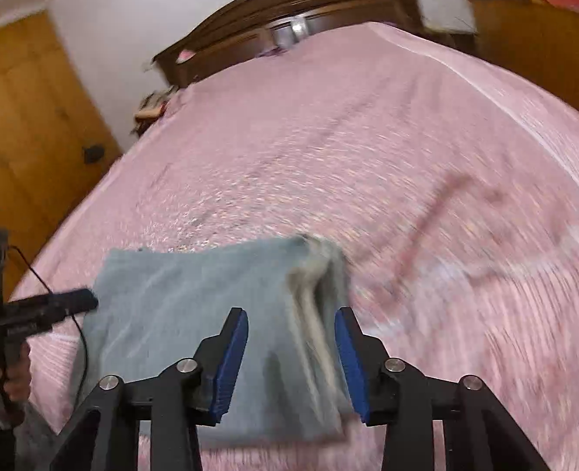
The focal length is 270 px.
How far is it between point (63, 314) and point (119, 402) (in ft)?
0.866

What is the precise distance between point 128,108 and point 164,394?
2786mm

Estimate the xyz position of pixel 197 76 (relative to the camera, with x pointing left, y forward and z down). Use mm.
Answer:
(734, 1794, -1286)

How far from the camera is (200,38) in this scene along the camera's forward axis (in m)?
1.615

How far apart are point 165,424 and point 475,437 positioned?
0.264ft

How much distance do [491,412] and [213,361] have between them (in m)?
0.089

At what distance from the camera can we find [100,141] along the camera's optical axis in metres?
2.030

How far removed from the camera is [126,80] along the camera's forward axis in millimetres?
1843

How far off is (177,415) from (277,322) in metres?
0.139

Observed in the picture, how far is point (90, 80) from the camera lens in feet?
5.859

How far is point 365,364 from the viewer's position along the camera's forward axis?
3.06 inches

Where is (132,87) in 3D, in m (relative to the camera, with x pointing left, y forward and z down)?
(1.442, 1.894, -1.384)

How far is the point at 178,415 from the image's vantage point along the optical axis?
5.5 cm

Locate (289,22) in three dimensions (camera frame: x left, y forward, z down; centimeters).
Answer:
(0.5, 150.7, -156.4)

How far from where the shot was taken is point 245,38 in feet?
5.266

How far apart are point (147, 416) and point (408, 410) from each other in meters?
0.074

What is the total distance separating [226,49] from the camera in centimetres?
166.3

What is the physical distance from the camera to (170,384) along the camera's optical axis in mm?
65
